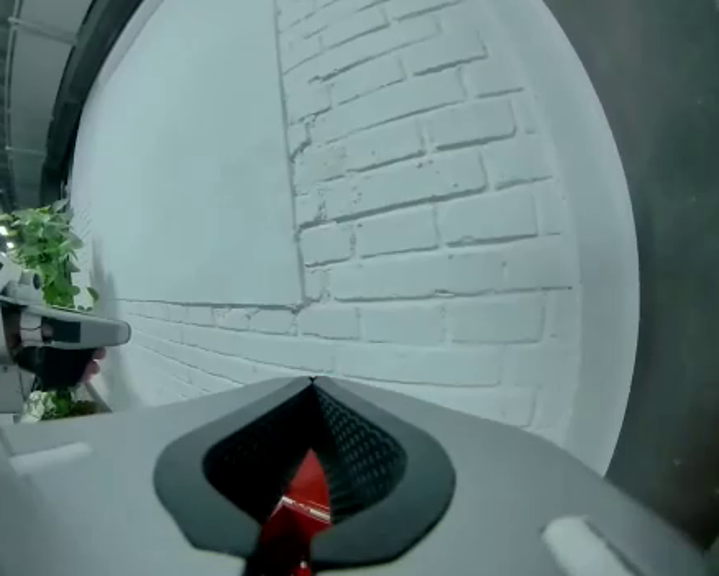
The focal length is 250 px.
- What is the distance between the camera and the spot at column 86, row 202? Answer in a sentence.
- The distance between the camera and the spot at column 86, row 202 comes out to 103.5 cm.
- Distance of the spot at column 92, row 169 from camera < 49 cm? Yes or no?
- No.
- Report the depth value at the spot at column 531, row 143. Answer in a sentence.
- Measured from the camera, the spot at column 531, row 143 is 25.2 cm away.
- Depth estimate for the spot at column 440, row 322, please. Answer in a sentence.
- The camera is separated from the spot at column 440, row 322 by 33.0 cm.
